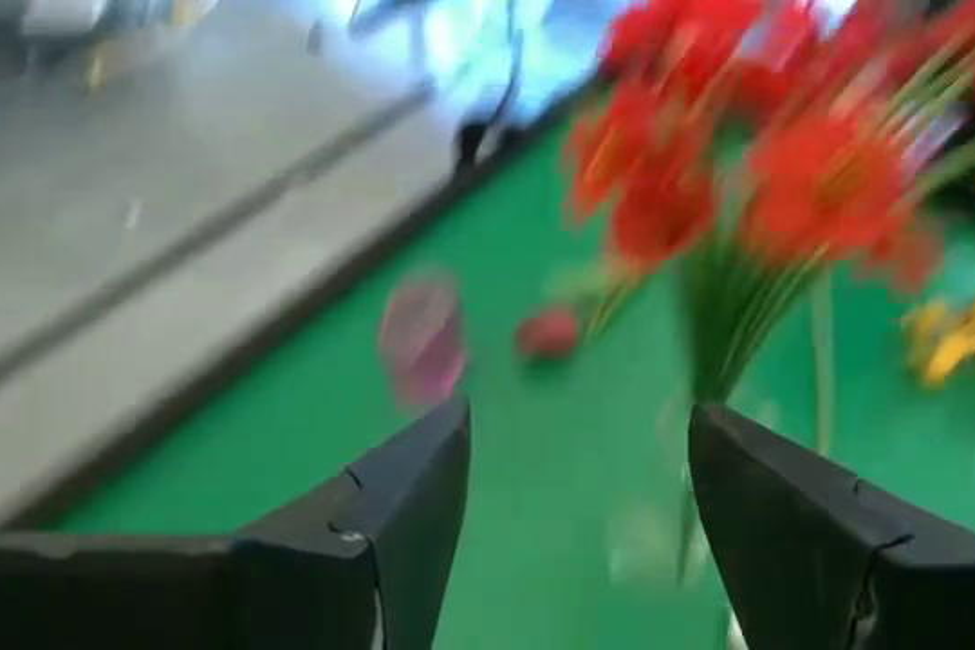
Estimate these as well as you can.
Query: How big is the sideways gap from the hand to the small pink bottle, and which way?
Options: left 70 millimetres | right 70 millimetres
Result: left 70 millimetres
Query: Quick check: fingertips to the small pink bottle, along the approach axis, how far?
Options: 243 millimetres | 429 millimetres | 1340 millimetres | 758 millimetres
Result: 243 millimetres
